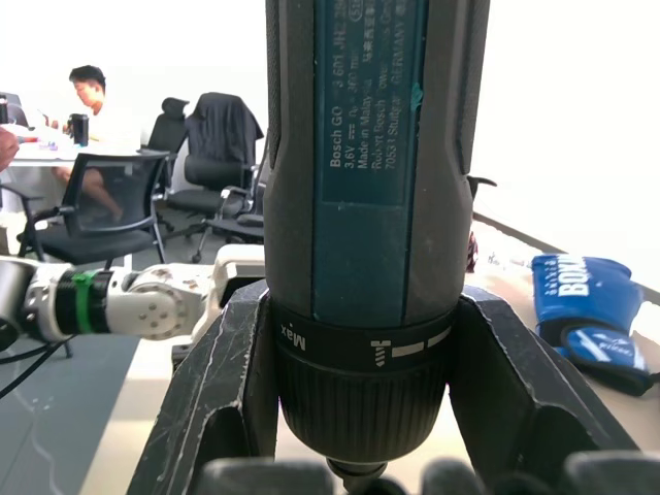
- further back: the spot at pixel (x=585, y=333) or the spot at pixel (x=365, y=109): The spot at pixel (x=585, y=333)
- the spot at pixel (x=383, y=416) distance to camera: 3.0 inches
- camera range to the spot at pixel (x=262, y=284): 3.4 inches
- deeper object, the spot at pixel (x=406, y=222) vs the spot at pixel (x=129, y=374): The spot at pixel (x=129, y=374)
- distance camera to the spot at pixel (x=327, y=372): 2.8 inches
